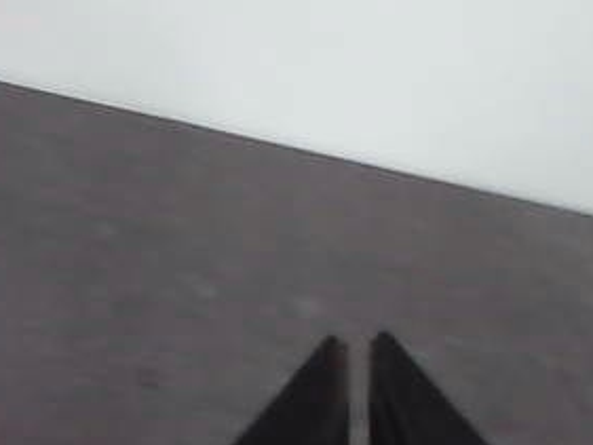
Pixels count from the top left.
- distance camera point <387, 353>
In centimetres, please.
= 11.6
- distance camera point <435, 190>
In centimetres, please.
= 79.0
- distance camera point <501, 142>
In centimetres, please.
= 77.7
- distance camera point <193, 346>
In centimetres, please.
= 56.1
